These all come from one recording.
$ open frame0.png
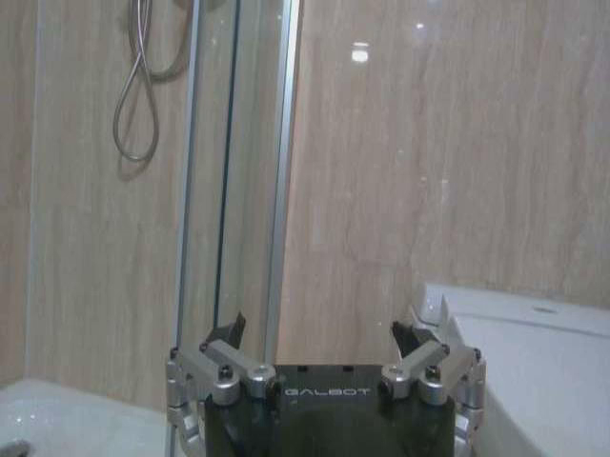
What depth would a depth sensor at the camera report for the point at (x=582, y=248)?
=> 31.0 in.
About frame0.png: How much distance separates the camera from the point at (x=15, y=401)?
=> 35.6 in.
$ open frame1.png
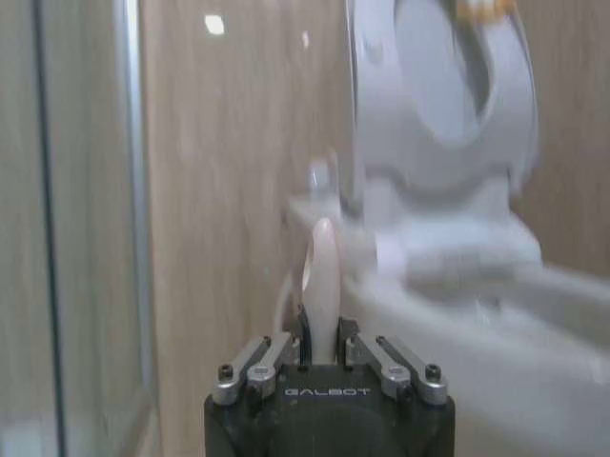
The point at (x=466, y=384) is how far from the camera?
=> 12.5 in.
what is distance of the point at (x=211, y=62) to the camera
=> 30.3 in.
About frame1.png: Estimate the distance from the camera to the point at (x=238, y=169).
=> 30.3 in.
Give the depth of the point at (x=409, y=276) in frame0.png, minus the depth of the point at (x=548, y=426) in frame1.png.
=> 21.7 in.
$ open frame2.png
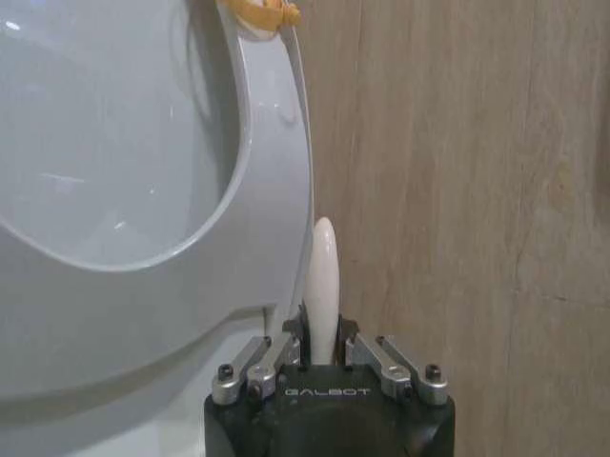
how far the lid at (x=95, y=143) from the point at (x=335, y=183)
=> 17.6 in.
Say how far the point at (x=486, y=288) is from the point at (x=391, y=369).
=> 15.0 in.
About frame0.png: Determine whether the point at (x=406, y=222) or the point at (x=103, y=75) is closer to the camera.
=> The point at (x=406, y=222).
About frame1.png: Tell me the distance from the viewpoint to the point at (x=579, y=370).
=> 10.7 in.
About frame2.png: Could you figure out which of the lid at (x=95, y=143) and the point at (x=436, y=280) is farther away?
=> The point at (x=436, y=280).
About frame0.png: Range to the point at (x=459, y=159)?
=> 32.7 in.
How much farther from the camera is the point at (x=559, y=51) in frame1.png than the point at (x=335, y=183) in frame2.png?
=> 6.9 in.
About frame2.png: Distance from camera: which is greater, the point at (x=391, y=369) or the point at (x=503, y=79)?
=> The point at (x=503, y=79).
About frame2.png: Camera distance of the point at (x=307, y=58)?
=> 27.8 in.
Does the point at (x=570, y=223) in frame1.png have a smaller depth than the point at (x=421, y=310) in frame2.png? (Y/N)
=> N.
